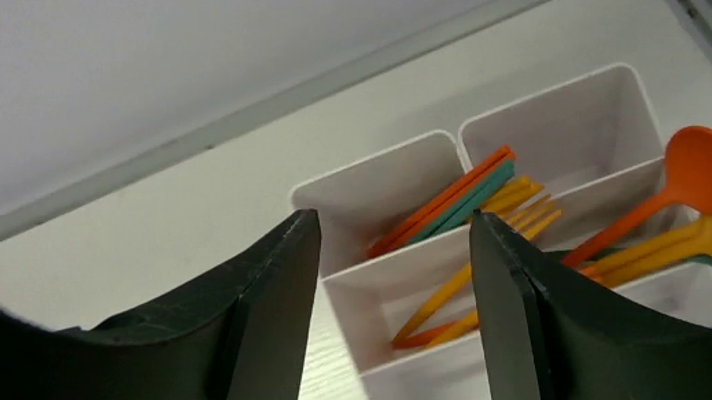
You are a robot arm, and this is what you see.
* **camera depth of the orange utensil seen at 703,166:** 0.247 metres
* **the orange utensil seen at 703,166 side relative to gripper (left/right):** right
